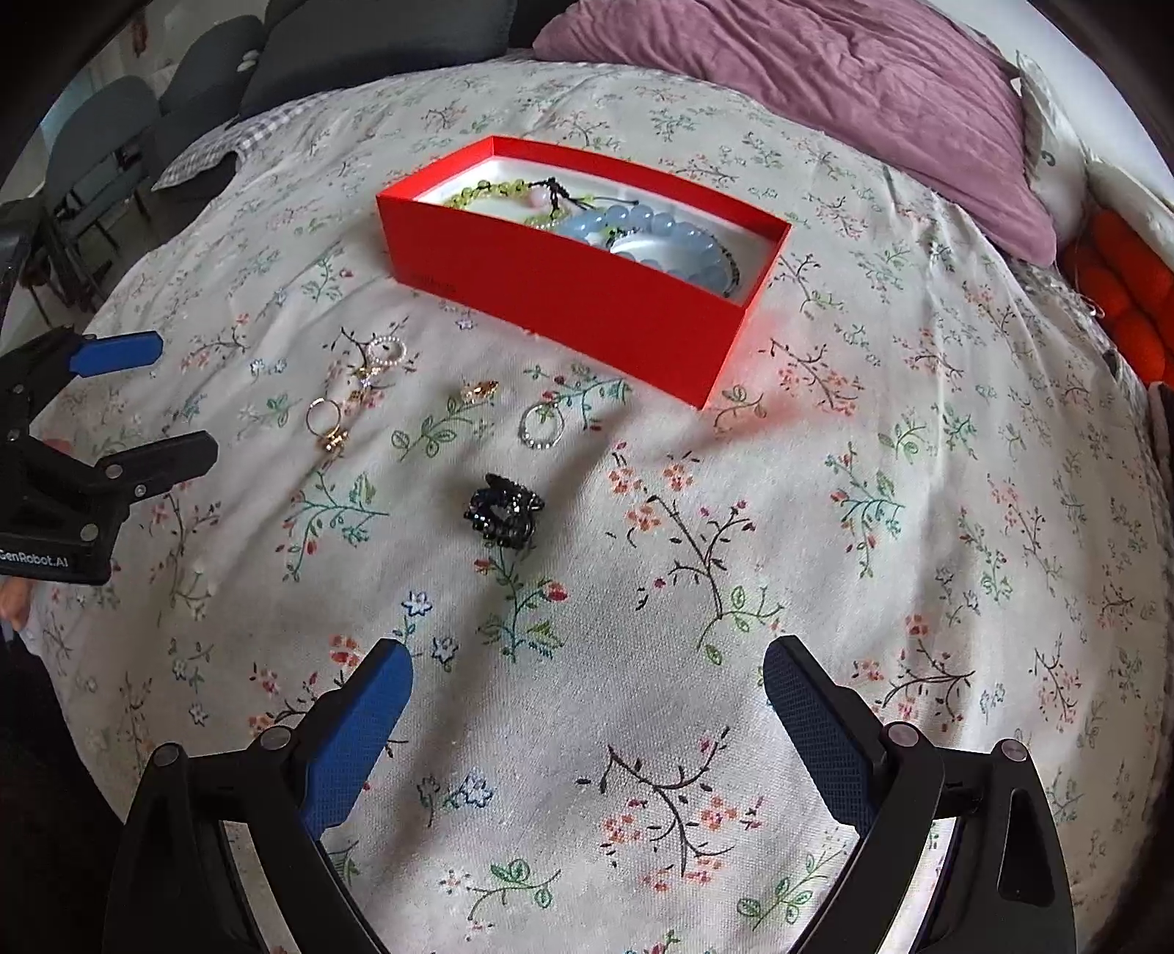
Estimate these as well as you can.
Judged by actual dimensions rather than image size, the smaller of the red box located at <629, 316> and the black hair clip located at <503, 508> is the black hair clip.
camera-frame move from the red box located at <629, 316> to the black hair clip located at <503, 508>: 0.044 m to the left, 0.073 m down and 0.010 m back
